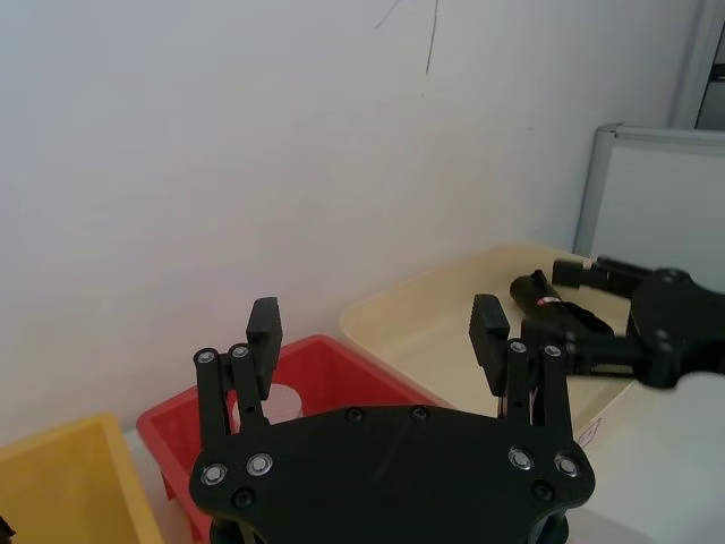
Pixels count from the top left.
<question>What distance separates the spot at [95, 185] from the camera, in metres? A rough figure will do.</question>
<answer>roughly 0.33 m</answer>
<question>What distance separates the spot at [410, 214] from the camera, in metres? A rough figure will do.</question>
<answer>roughly 0.53 m</answer>
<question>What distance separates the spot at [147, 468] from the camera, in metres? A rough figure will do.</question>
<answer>roughly 0.37 m</answer>
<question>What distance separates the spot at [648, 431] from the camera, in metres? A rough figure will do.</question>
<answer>roughly 0.42 m</answer>
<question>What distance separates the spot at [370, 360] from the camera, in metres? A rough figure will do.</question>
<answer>roughly 0.40 m</answer>
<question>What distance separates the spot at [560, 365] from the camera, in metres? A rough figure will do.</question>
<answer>roughly 0.15 m</answer>
